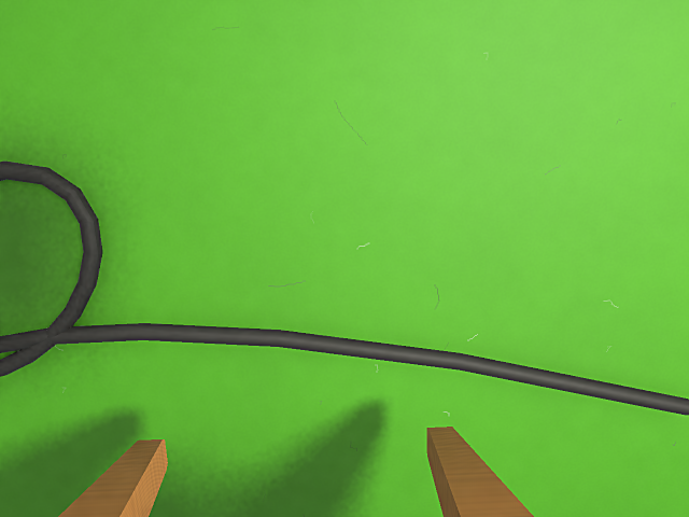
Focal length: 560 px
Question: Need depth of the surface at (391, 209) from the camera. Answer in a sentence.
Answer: In camera coordinates, the surface at (391, 209) has a depth of 6.5 inches.

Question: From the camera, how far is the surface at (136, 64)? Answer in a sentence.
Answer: The estimated depth of the surface at (136, 64) from the camera is 6.1 inches.

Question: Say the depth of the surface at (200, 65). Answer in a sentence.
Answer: The picture puts the surface at (200, 65) at a depth of 6.1 inches.

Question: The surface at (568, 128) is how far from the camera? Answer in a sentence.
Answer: From where the picture was taken, the surface at (568, 128) is about 6.2 inches away.

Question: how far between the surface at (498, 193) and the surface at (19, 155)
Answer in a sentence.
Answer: Measured in 3D, the distance from the surface at (498, 193) to the surface at (19, 155) is 5.5 inches.

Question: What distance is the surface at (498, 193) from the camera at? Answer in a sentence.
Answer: From the viewpoint of this photo, the surface at (498, 193) is 6.4 inches away.

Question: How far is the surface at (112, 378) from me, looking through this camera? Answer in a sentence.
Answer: The distance from the camera to the surface at (112, 378) is 7.0 inches.

